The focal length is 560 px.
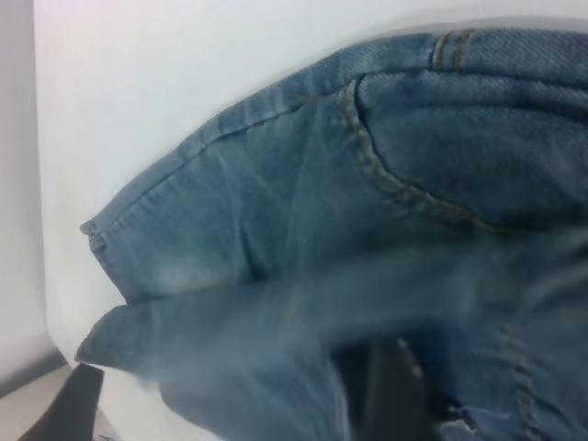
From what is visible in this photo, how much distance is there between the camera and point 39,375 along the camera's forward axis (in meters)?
0.945

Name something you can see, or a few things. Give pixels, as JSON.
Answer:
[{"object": "pants", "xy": [322, 201]}]
